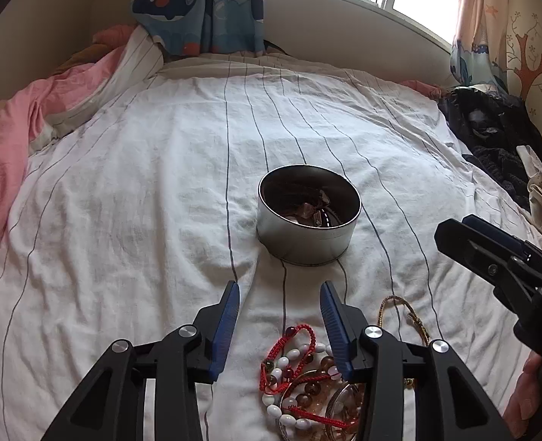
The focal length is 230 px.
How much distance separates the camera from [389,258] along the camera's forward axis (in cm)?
21.6

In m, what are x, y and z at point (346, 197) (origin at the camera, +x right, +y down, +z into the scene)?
(0.078, -0.024, 0.232)

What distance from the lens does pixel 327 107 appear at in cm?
55.9

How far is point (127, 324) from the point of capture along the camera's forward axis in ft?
0.44

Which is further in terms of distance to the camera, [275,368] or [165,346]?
[275,368]

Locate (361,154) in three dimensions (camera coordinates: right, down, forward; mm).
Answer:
(151, -111, 364)

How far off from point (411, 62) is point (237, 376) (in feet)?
4.57

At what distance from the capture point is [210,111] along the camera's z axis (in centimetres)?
43.0

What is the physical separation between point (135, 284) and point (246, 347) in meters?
0.10

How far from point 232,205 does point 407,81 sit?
46.15 inches

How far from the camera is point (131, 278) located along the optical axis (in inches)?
6.26

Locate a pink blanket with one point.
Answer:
(6, 144)

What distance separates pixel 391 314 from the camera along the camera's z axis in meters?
0.18

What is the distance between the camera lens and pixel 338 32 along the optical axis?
0.77 meters

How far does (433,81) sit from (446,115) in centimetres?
47.1

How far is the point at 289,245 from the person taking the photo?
197 mm

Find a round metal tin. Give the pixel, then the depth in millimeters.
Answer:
(310, 243), 190 millimeters

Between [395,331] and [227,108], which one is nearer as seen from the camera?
[395,331]

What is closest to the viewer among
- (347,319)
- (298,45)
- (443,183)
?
(347,319)
